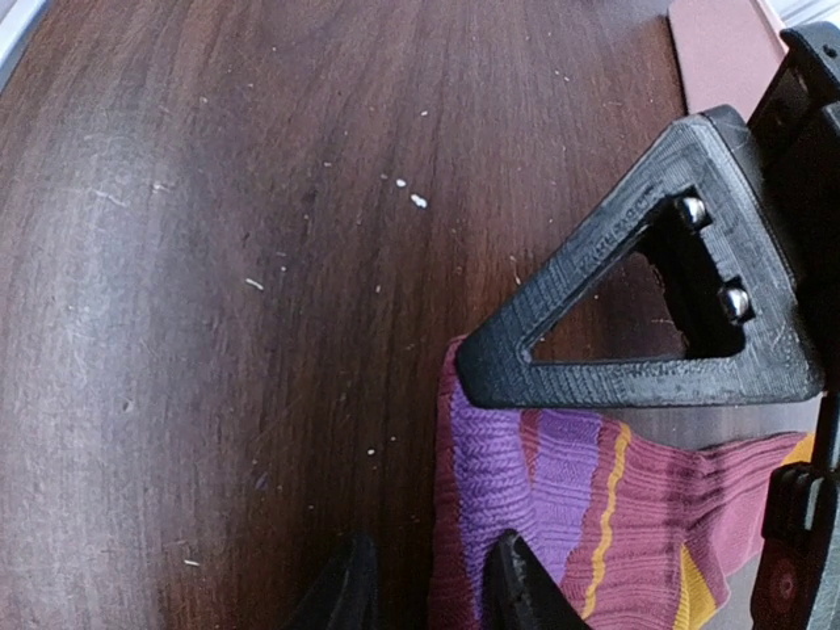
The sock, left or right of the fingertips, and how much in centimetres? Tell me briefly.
From here, 7.4cm right.

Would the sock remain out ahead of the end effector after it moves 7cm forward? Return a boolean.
False

